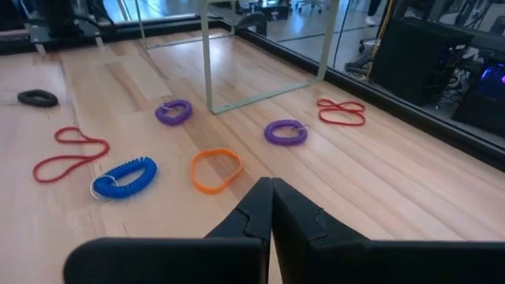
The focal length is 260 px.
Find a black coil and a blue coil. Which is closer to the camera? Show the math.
Black coil: at (39, 98), depth ≈ 36.5 cm
Blue coil: at (123, 179), depth ≈ 25.5 cm
Compare the depths: 25.5 < 36.5
Closer: blue coil
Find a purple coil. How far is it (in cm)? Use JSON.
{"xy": [284, 131], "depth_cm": 33.1}
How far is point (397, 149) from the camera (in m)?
0.314
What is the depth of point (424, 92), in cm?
201.7
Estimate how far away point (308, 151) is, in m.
0.303
